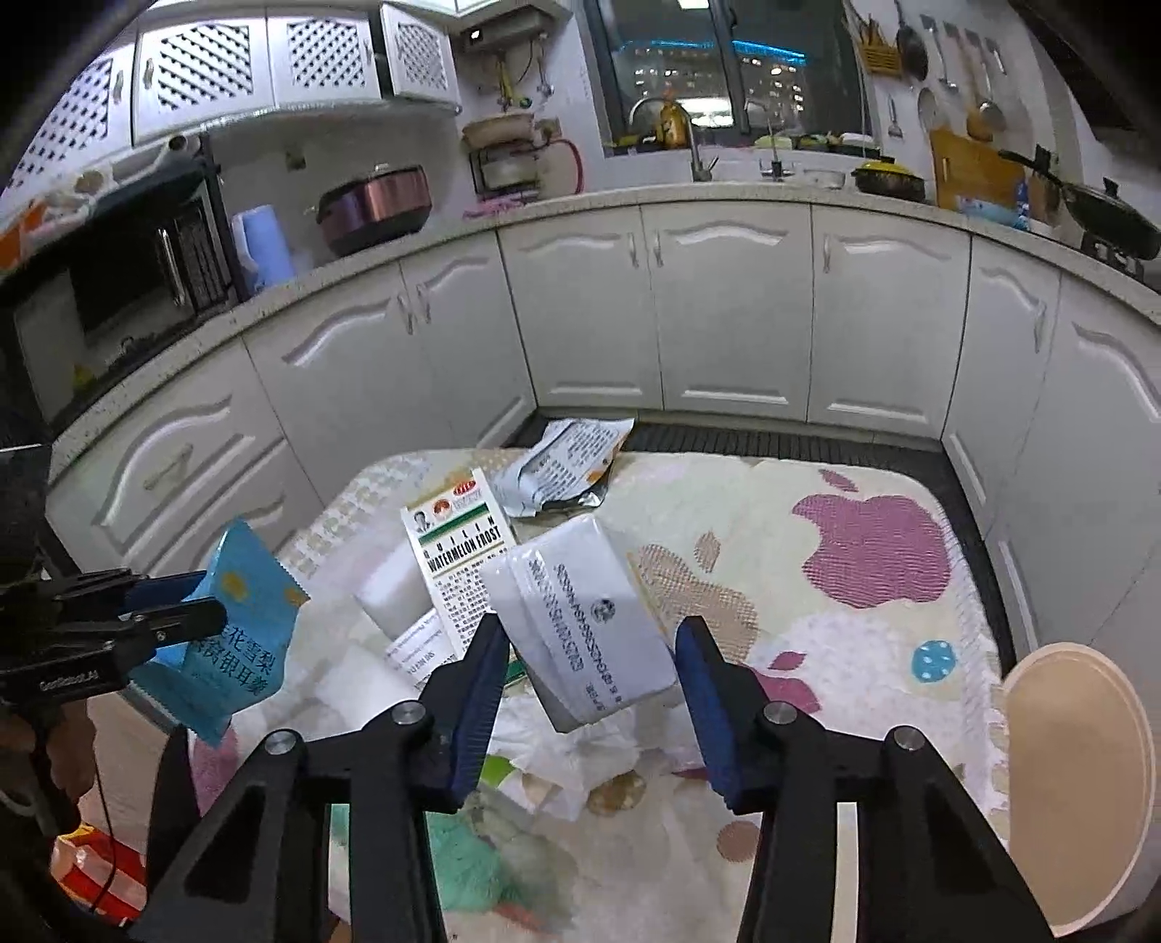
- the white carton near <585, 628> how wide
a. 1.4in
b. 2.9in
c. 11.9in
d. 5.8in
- a
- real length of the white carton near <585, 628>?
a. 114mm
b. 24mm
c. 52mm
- c
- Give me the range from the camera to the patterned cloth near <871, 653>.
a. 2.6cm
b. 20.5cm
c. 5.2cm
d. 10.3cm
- b
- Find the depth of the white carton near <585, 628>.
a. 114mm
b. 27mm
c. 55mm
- a
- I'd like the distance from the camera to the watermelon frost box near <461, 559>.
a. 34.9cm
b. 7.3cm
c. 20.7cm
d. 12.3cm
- c
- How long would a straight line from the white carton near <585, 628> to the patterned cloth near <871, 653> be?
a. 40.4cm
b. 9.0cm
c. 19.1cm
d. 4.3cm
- c
